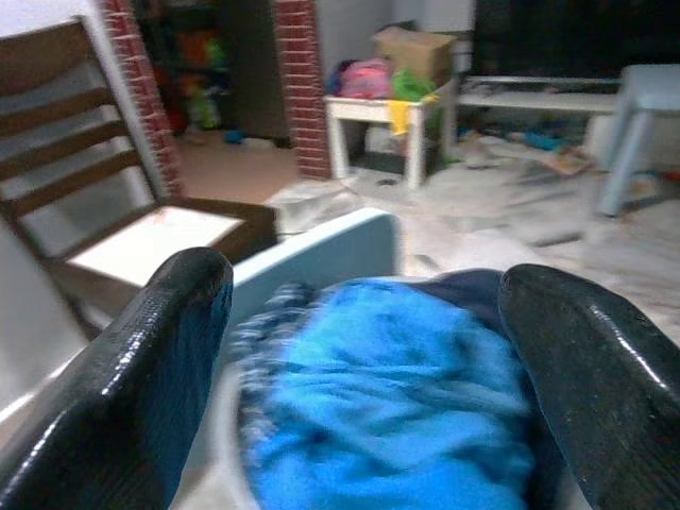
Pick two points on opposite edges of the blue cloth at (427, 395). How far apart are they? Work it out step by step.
Physical size ≈ 21.0 cm
Edge pixels: (271, 395), (524, 395)
Size in pixels = 524 - 271 = 253 px
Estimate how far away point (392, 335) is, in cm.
35.5
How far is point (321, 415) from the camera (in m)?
0.306
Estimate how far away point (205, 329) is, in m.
0.081
